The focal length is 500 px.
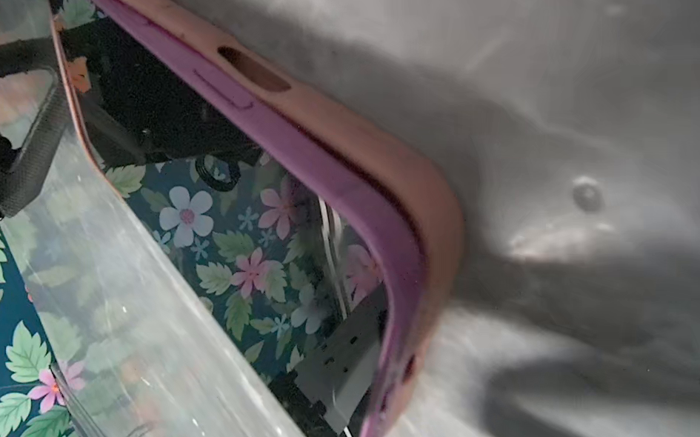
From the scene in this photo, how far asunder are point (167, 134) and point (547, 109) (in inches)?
3.81

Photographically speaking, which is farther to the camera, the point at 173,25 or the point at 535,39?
the point at 173,25

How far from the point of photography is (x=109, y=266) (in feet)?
0.852

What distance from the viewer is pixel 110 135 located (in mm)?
143

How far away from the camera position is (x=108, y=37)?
12.8 centimetres

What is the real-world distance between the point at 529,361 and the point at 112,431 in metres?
0.501

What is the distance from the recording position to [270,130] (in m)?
0.080

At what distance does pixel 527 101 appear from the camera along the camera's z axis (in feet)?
0.228

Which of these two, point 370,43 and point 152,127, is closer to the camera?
point 370,43

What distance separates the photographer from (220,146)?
11.7cm

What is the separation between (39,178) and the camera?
18.9 centimetres

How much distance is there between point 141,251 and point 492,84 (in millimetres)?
184

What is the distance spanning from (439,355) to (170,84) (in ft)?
0.281

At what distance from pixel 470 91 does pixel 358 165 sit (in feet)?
0.064

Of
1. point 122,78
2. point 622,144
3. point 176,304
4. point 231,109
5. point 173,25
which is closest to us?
point 622,144

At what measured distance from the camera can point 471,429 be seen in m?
0.105

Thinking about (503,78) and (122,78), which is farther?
(122,78)

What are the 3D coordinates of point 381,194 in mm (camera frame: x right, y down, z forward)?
(5, -4, 77)

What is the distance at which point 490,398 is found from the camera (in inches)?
3.88

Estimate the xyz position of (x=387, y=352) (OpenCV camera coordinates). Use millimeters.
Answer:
(6, 19, 79)

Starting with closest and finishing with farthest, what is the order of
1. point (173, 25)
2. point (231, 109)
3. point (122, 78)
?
point (231, 109) → point (173, 25) → point (122, 78)

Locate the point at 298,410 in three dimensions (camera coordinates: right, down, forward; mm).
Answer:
(-12, 40, 115)

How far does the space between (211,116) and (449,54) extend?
0.203 ft
